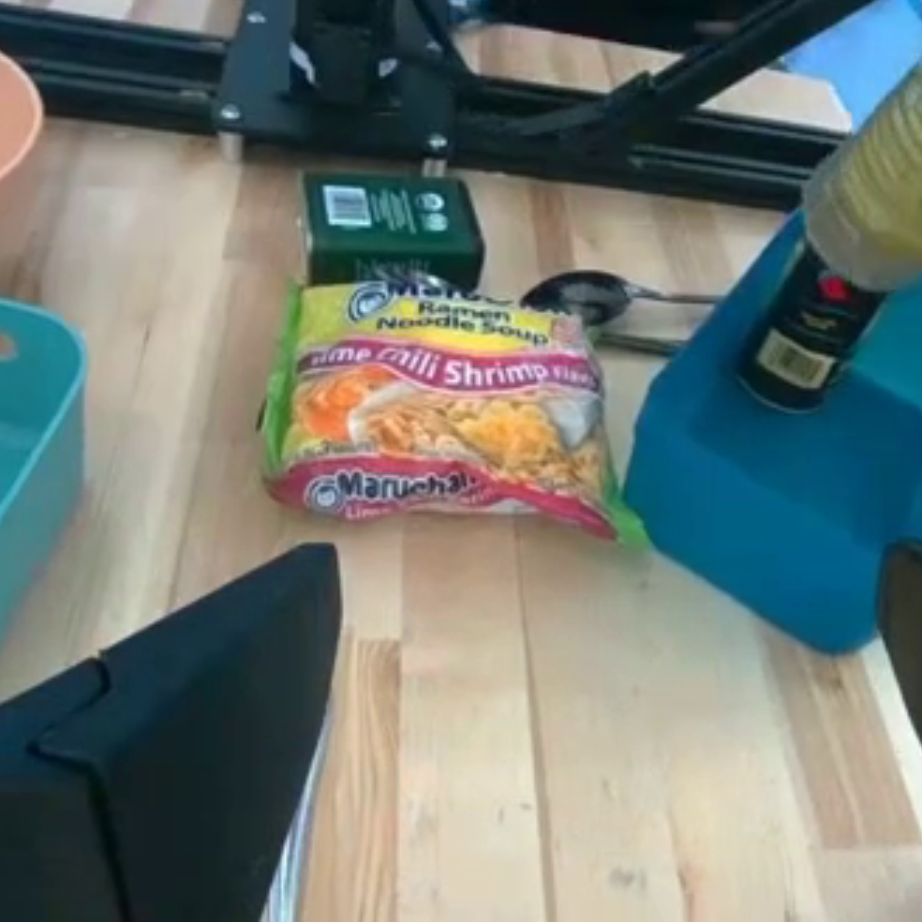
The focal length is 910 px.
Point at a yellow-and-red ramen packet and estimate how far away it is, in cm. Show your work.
Location: (451, 400)
Edges: (267, 389), (603, 416)
Span in pixels = sqrt((603 - 267)^2 + (416 - 389)^2) = 337 px
Real span ≈ 13.1 cm
Distance = focal length * real span / span in pixels = 910 * 13.1 / 337 = 35.4 cm
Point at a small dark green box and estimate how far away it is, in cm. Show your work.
Location: (392, 215)
Edges: (305, 225), (482, 235)
Span in pixels = sqrt((482 - 305)^2 + (235 - 225)^2) = 177 px
Real span ≈ 8.1 cm
Distance = focal length * real span / span in pixels = 910 * 8.1 / 177 = 41.6 cm
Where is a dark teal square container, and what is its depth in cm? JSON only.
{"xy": [833, 459], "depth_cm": 42.6}
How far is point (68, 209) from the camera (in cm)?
43.1
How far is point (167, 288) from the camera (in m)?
0.408
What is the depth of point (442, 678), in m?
0.312
